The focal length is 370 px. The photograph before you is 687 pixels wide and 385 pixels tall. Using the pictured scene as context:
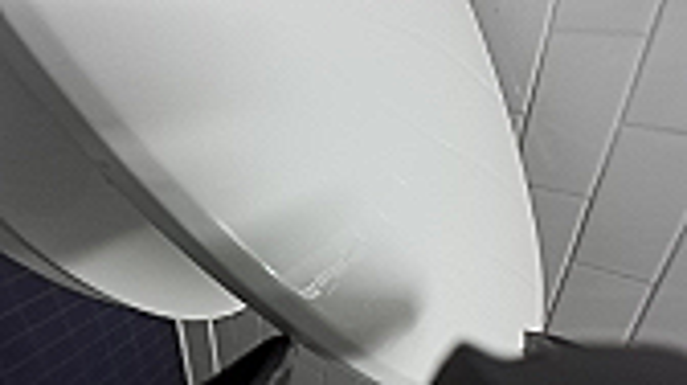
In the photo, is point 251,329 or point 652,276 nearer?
point 652,276

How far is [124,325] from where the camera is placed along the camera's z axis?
775mm

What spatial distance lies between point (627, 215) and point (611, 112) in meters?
0.12

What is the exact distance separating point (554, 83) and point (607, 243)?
0.642ft

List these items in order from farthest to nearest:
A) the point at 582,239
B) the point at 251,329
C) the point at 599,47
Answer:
the point at 251,329 > the point at 582,239 > the point at 599,47

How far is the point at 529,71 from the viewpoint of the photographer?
396mm

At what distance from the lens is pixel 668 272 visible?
40.4cm

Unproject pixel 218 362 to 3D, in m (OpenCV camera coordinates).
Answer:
(-0.299, 0.402, 0.914)

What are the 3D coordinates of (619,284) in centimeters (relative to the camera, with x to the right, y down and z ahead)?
(33.6, 9.8, 43.2)

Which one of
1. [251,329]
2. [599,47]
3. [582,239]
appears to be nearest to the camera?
[599,47]

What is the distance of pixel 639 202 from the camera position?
1.294ft

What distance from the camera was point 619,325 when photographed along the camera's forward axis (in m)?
0.45

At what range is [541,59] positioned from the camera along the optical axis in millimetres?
389

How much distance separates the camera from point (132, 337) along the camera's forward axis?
2.625 feet

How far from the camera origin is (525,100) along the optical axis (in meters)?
0.41

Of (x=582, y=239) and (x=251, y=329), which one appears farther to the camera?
(x=251, y=329)

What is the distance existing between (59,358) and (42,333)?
66mm

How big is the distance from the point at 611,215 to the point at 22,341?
0.89 metres

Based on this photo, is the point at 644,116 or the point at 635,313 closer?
the point at 644,116

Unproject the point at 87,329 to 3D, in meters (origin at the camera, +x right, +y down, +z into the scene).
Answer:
(-0.484, 0.247, 0.704)

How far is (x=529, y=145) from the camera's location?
41.9 cm

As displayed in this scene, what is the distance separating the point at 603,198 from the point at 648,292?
0.412 ft

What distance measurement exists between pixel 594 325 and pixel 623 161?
0.696ft
